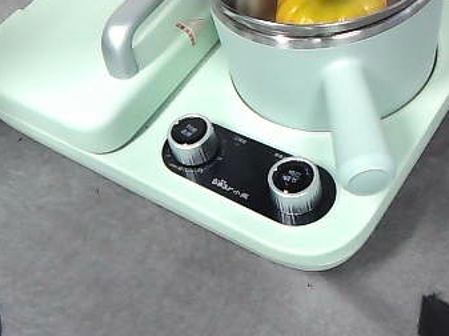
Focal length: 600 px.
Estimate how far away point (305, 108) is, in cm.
40.3
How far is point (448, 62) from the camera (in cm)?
43.4
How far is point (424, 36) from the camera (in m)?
0.38
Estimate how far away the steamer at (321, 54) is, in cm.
39.0
